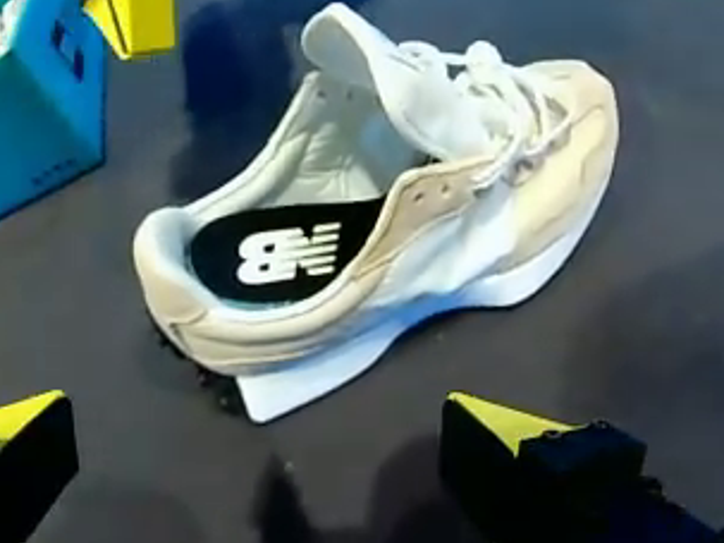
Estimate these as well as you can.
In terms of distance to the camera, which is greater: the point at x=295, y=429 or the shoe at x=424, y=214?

The point at x=295, y=429

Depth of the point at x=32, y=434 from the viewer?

2.9 inches

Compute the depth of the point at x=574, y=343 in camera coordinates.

10.1 inches

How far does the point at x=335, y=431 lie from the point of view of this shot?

10.1 inches

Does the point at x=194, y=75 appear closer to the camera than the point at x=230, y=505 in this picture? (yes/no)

No

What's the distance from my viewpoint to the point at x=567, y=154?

9.5 inches

